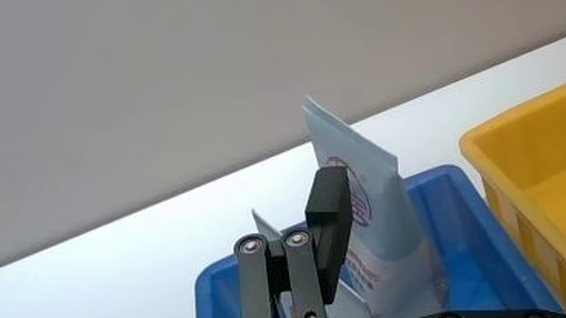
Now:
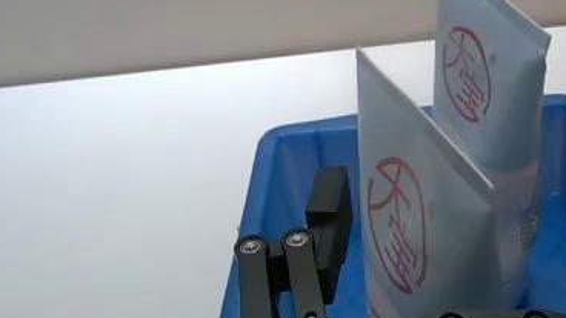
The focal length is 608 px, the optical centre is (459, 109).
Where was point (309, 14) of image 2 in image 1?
[207, 146]
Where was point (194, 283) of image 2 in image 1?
out of view
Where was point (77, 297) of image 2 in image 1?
out of view
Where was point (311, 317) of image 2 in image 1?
on the gripper
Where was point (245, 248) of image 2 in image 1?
on the gripper
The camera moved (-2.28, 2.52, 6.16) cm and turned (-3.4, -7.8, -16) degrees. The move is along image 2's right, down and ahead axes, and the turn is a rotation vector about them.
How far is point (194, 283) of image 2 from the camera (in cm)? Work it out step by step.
In image 1: out of view, so can't triangulate
Estimated depth ≈ 32.6 cm
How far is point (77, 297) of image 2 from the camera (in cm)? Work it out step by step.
In image 1: out of view, so can't triangulate
Estimated depth ≈ 32.0 cm
